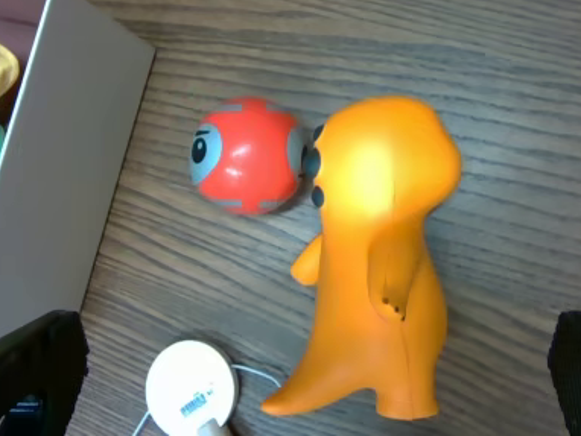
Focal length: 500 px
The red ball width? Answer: 5.3 cm.
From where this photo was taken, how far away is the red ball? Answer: 22.6 cm.
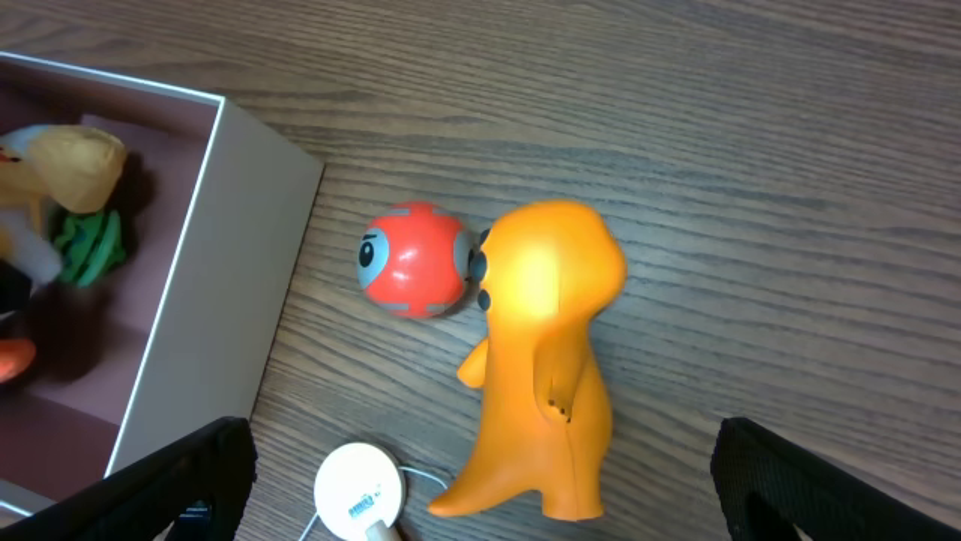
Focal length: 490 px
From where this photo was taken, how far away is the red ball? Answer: 22.6 cm.
